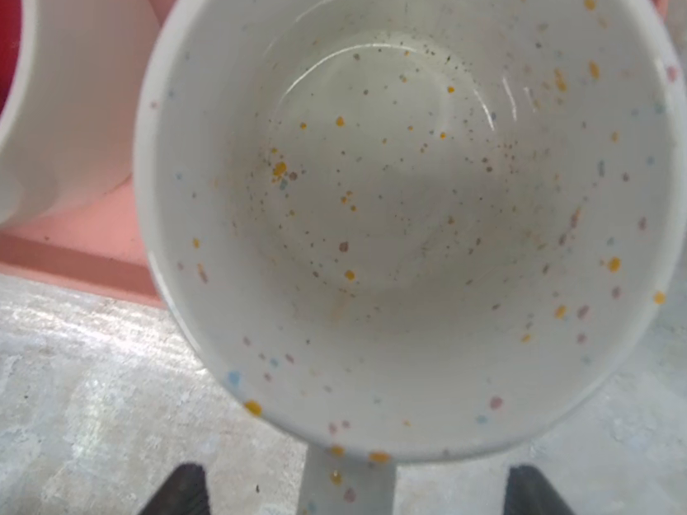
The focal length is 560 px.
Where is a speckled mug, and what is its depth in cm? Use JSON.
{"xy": [416, 133], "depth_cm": 17.9}
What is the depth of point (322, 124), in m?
0.180
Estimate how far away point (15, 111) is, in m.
0.103
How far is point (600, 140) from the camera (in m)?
0.109
